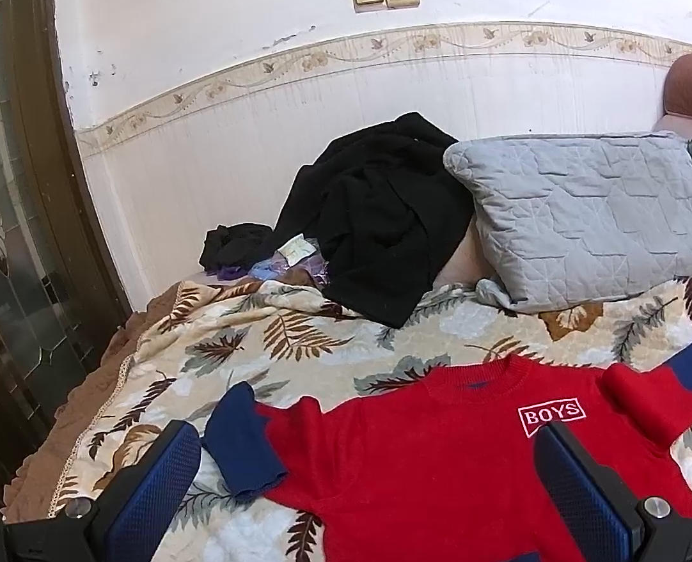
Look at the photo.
Which object, the surface at x=172, y=54 or the surface at x=206, y=475, has more distance to the camera? -> surface at x=172, y=54
Which object, the surface at x=211, y=99 or the surface at x=447, y=17, has more distance to the camera? -> surface at x=211, y=99
Which object, the surface at x=98, y=316 or the surface at x=469, y=31, has more distance to the camera? -> surface at x=98, y=316
How far from the surface at x=206, y=475 is the surface at x=172, y=54, in meters? -> 1.124
Determine the distance from the surface at x=315, y=479 to the surface at x=447, y=17. (Unit: meters) -> 1.053
Please report the distance between the lens and the surface at x=315, y=479. (Unit: meters) -> 0.378
Length of the straight line joining the surface at x=211, y=99 and the surface at x=469, y=31, in meters? -> 0.734
